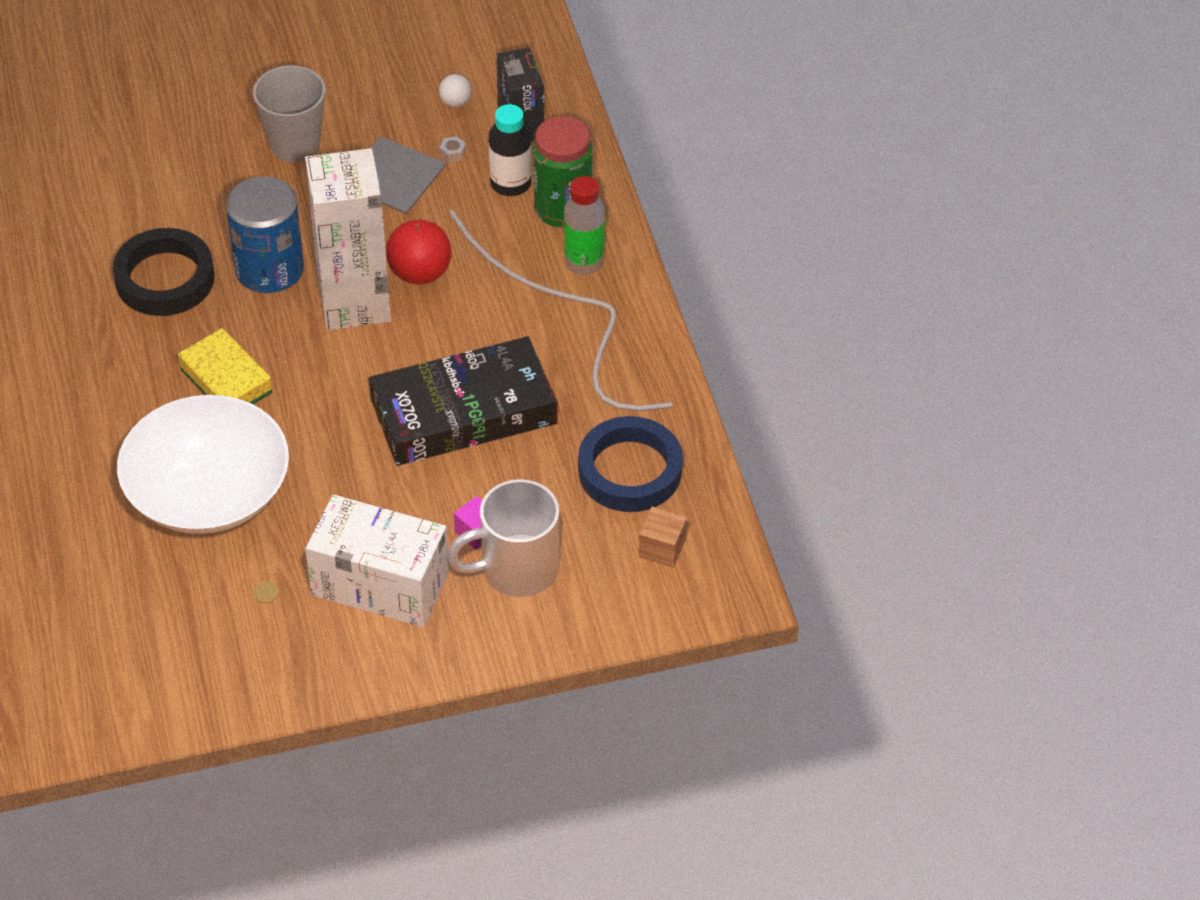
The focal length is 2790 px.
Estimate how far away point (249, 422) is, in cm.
281.5
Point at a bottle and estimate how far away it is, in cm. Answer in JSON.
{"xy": [584, 227], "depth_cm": 293.3}
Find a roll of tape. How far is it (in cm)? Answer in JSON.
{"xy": [169, 297], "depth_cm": 293.4}
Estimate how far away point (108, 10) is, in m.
3.244
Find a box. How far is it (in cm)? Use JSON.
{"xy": [463, 400], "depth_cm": 283.1}
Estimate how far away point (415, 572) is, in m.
2.645
